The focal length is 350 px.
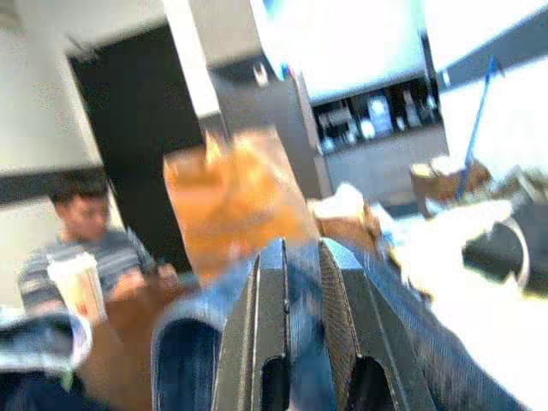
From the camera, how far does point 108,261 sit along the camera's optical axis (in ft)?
4.015

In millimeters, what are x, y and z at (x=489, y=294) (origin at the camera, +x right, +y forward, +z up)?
(203, 322, -86)

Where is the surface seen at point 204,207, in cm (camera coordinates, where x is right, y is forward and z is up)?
(-8.0, 39.2, -0.6)

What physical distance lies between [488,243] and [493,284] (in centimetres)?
4.1

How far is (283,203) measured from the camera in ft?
1.345

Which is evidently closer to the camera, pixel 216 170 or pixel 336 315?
pixel 336 315

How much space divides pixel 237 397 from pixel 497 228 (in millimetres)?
391

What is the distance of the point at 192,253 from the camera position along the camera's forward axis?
0.416m

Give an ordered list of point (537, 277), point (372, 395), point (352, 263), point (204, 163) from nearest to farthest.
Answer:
point (372, 395)
point (352, 263)
point (537, 277)
point (204, 163)

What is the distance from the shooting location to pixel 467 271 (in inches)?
15.09

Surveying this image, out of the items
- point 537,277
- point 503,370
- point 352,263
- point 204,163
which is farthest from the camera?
point 204,163

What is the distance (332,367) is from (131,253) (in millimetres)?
1354

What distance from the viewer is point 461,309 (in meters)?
0.297

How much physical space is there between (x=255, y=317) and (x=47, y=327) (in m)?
0.286

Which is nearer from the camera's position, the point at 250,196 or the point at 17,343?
the point at 17,343

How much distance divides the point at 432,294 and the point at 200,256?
0.869 feet

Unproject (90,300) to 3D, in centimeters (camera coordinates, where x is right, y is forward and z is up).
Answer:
(-35.4, 65.4, -18.8)

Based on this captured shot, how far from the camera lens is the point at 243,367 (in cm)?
6.5

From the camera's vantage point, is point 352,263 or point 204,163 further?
point 204,163

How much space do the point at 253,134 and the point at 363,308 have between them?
36.4cm

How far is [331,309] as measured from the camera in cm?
8.8

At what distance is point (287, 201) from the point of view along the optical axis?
1.362ft

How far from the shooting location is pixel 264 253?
0.096m
